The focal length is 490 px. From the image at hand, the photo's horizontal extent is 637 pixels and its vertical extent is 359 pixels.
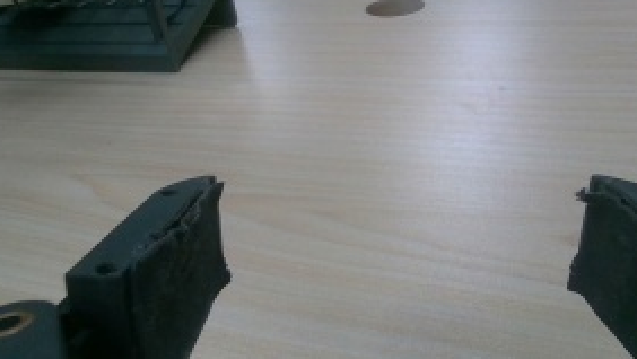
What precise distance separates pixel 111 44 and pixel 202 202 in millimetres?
336

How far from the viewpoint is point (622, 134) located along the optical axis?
225 millimetres

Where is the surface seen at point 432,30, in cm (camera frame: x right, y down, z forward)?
(8.6, -11.2, 36.2)

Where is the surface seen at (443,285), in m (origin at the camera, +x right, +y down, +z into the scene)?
(0.044, 0.037, 0.170)

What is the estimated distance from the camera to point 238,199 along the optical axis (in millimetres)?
227

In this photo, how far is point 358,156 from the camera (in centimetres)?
24.0

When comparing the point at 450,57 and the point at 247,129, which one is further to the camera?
the point at 450,57

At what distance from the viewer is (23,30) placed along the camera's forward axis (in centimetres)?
42.0

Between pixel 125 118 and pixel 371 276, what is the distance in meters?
0.204

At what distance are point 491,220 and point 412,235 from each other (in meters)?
0.033

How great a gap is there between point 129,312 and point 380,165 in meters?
0.176

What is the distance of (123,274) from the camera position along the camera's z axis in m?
0.065

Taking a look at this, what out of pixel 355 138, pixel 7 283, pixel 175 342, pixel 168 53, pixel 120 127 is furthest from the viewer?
pixel 168 53

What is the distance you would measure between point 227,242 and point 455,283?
0.302ft

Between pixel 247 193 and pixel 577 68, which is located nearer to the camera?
pixel 247 193

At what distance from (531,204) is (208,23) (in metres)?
0.332

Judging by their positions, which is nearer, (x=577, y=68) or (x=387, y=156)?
(x=387, y=156)

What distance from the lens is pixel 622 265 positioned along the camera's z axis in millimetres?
78

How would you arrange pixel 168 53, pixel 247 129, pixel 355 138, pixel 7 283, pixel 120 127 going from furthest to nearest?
1. pixel 168 53
2. pixel 120 127
3. pixel 247 129
4. pixel 355 138
5. pixel 7 283

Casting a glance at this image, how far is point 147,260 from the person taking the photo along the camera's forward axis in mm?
70

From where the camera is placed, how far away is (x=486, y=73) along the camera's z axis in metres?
0.294

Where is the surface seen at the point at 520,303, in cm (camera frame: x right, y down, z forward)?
(6.7, 4.1, 15.9)

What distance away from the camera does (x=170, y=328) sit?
0.251ft
